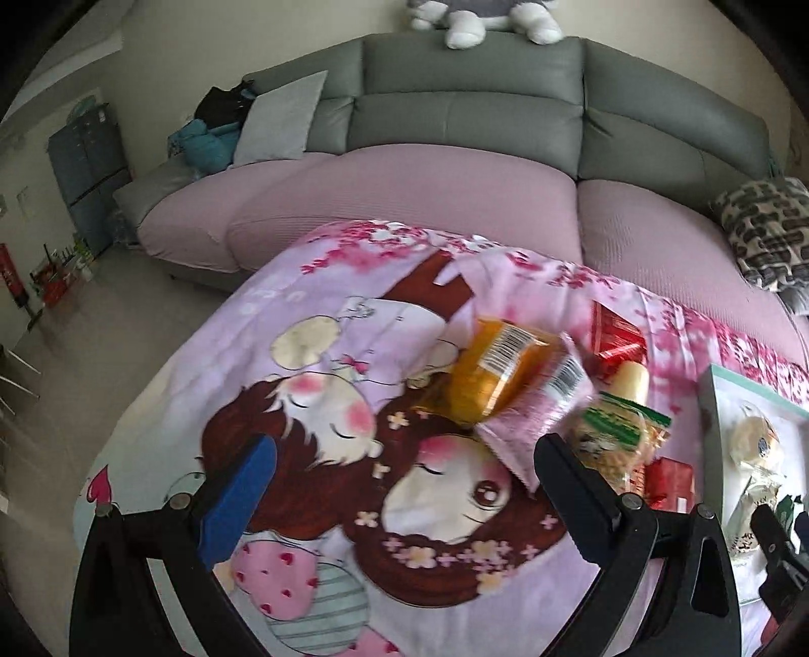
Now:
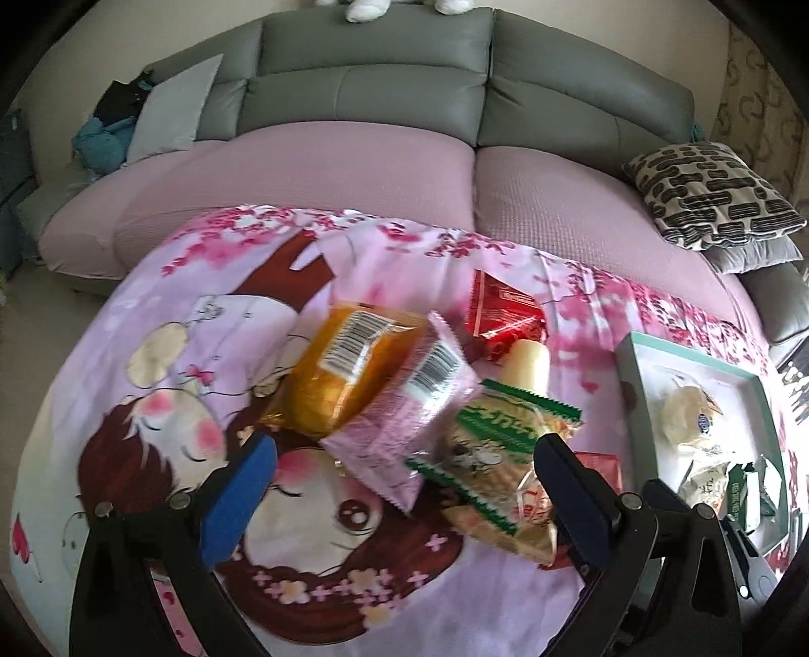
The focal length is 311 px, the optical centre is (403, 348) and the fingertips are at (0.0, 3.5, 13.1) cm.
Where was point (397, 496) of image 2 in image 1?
[527, 478]
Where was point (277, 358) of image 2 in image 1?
[428, 357]
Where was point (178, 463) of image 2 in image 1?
[324, 437]
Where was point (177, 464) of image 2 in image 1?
[323, 438]
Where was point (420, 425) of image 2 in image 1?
[554, 419]
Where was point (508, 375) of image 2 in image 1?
[616, 390]
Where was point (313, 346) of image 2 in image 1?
[465, 350]
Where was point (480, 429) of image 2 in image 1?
[600, 425]
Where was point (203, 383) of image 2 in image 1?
[357, 371]
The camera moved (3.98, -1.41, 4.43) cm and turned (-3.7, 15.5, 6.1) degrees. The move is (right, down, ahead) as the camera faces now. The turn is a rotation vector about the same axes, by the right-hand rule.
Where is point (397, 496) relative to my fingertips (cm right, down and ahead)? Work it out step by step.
In image 1: (527, 478)
Lens distortion: noticeable, but triangulation still works here
With the camera's turn undone = (527, 478) rotated by (3.7, -15.5, -6.1) degrees = (446, 439)
Disparity in y = 439 - 496 = -57 px
Pixels from centre = 439 - 348 = 91 px
Depth = (focal length * move down - pixels from centre * move ahead) / disparity = (311 * (-1.41) - 91 * 4.43) / (-57) = (-438.51 - 403.13) / (-57) = -841.64 / (-57) = 14.8 cm
Right of the camera: about -0.3 cm
Down from the camera: about 7.7 cm
From the fingertips = (right, down, depth) - fingertips = (-0.3, 7.7, 14.8) - (0.0, 3.5, 13.1) = (-0.3, 4.2, 1.7) cm
Between the fingers? no
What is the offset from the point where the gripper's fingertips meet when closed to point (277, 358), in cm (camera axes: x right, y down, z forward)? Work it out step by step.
In image 1: (428, 357)
Lens distortion: too large to triangulate
Estimated depth: about 20.5 cm
Right of the camera: about -8.8 cm
Down from the camera: about 0.7 cm
From the fingertips = (right, down, depth) - fingertips = (-8.8, 0.7, 20.5) - (0.0, 3.5, 13.1) = (-8.8, -2.8, 7.4) cm
Between the fingers? no
